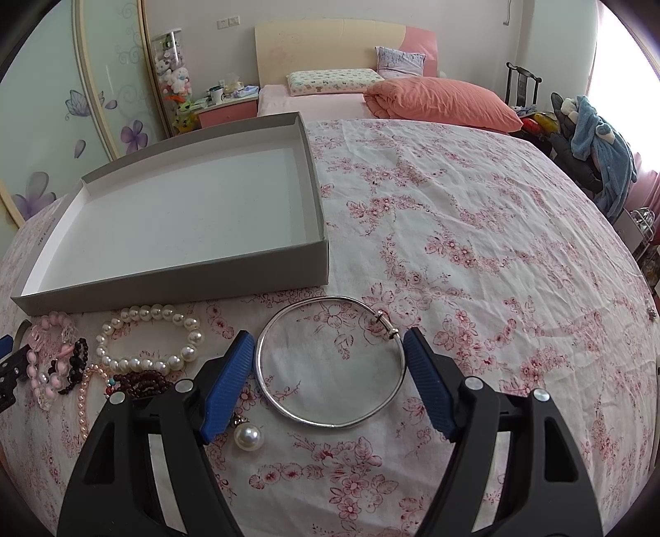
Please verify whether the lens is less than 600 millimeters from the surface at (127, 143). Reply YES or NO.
NO.
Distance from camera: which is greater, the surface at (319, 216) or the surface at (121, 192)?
The surface at (121, 192).
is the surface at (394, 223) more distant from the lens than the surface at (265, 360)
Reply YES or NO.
YES.
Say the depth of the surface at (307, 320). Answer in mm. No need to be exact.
Approx. 132 millimeters.
